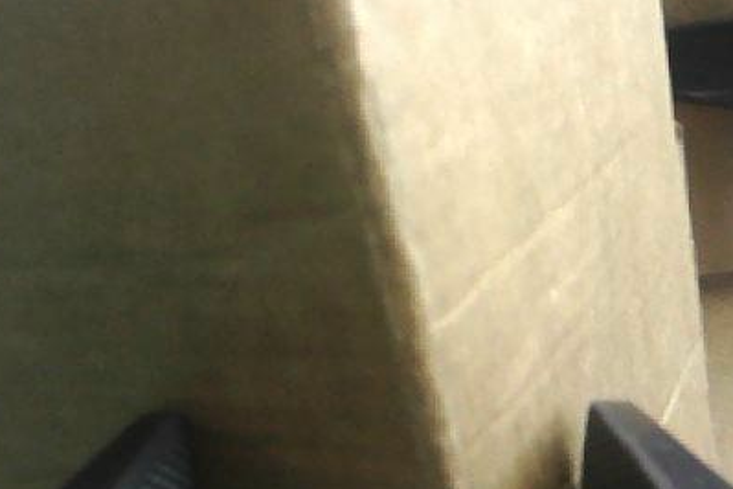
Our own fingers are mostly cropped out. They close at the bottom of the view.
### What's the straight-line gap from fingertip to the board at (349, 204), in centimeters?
It's 4.5 cm.

